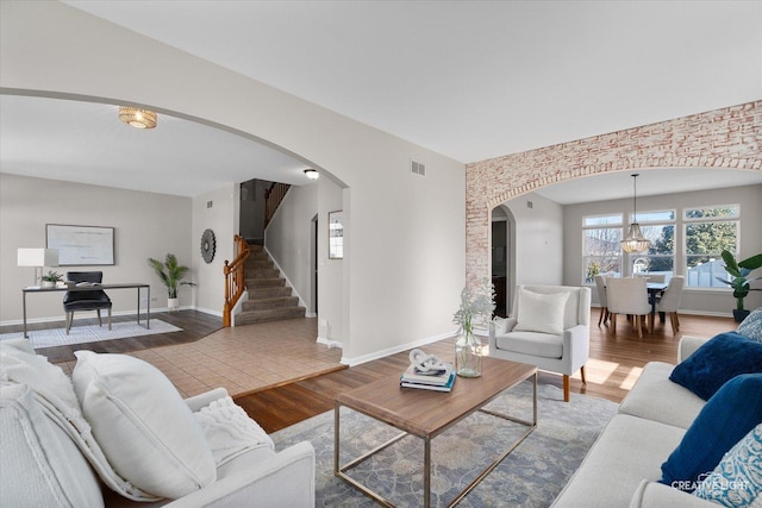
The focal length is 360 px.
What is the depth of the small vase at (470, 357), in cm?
246.9
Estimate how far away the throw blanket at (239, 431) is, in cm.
151.2
